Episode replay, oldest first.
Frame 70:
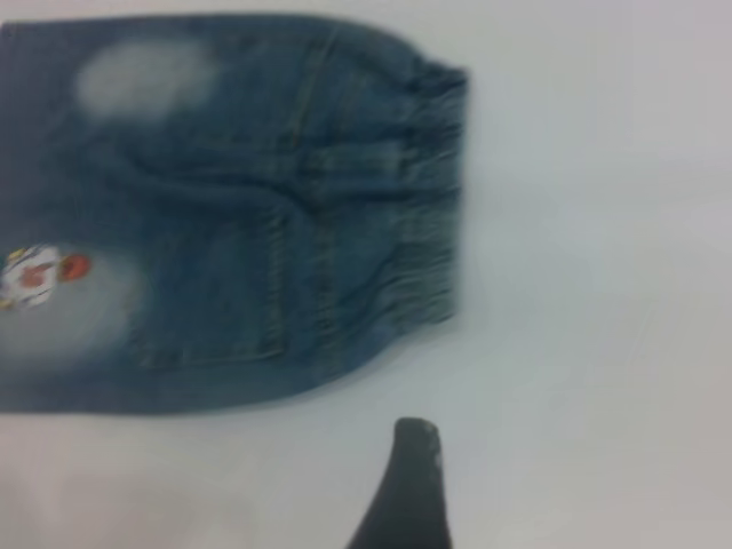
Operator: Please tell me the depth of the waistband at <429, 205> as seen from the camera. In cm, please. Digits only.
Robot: 50.8
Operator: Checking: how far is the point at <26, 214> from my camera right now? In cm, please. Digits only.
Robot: 60.7
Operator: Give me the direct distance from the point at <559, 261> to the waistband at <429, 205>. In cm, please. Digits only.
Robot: 10.1
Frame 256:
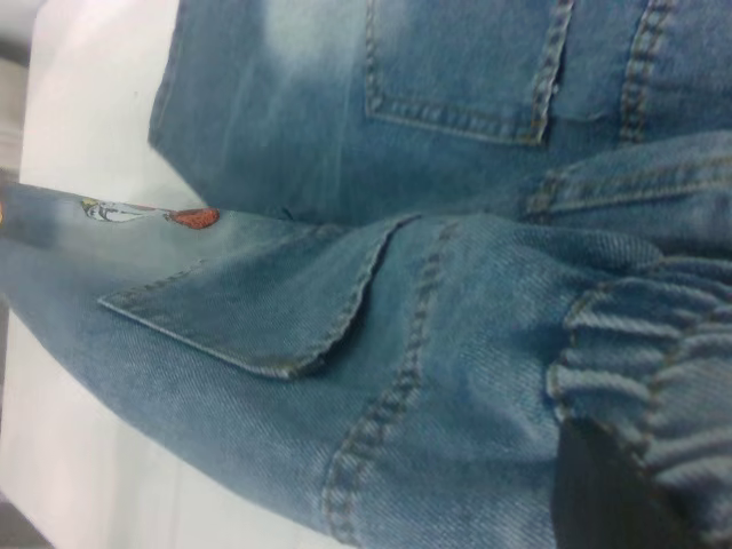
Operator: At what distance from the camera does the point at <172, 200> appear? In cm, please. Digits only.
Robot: 52.5
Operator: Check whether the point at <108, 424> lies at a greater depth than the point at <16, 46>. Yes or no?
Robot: no
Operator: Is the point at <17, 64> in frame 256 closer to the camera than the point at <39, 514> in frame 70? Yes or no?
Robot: no
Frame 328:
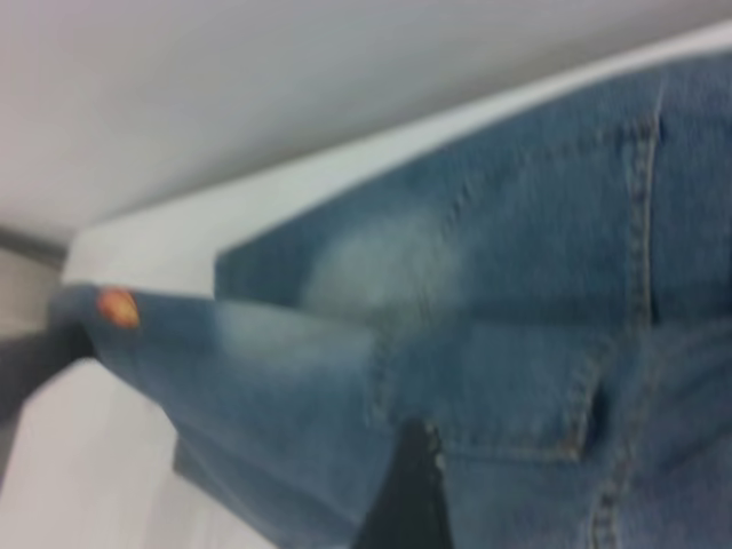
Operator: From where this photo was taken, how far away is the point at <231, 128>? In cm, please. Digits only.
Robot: 56.0
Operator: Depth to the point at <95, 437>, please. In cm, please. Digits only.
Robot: 68.6
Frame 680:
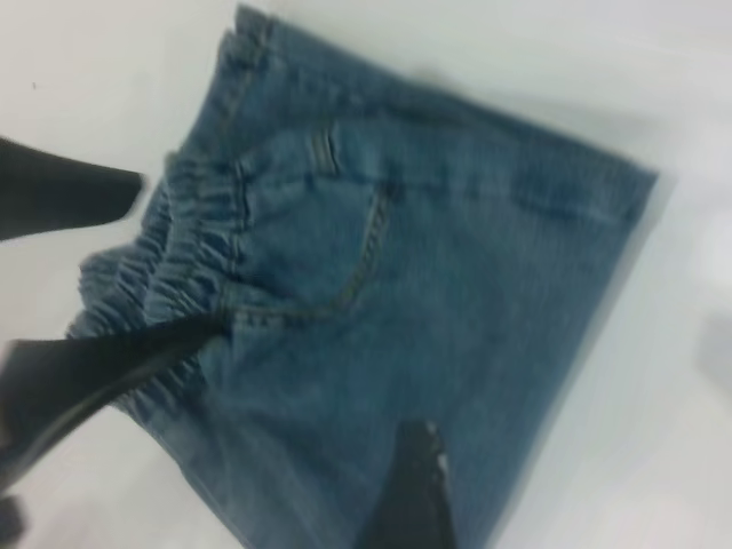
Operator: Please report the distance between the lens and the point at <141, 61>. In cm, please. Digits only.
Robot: 45.5
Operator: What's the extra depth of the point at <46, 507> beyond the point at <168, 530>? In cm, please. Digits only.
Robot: 8.3
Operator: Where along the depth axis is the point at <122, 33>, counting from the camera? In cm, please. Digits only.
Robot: 46.6
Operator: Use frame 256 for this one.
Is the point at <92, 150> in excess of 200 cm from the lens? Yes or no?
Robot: no
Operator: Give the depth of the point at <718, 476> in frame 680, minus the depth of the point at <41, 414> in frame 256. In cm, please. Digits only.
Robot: -48.7
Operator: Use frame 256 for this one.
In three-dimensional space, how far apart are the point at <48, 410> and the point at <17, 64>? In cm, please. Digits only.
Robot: 47.9
